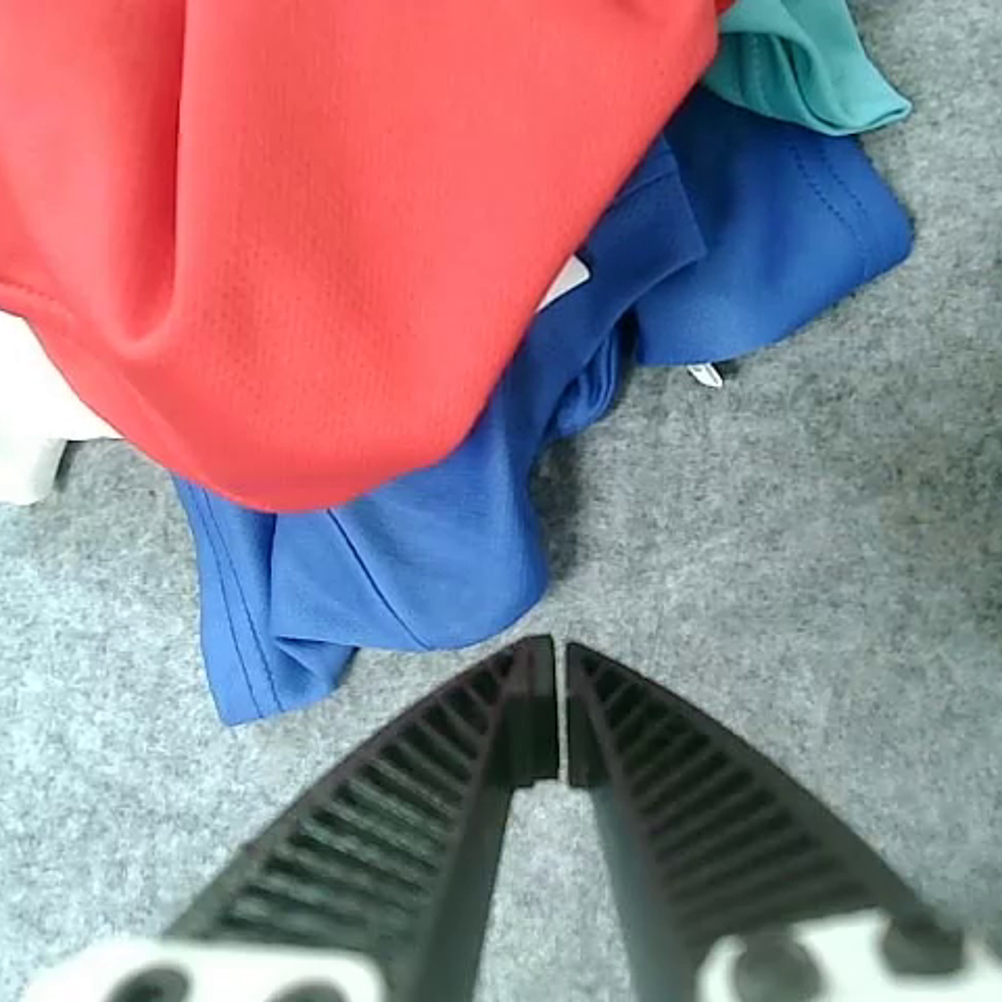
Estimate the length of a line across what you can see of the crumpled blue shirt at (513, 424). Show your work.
Physical size ≈ 21.6 cm
Edges: (204, 655), (868, 161)
Size in the image = √((868 - 204)² + (655 - 161)²) = 828 px
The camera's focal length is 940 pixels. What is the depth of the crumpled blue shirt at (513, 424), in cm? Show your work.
Distance = focal length × physical size / size in the image = 940 × 21.6 / 828 = 24.5 cm
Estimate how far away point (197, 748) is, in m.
0.270
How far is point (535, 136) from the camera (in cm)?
13.4
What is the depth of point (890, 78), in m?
0.243
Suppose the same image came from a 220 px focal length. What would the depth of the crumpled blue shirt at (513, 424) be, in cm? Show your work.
Distance = focal length × physical size / size in the image = 220 × 21.6 / 828 = 5.7 cm
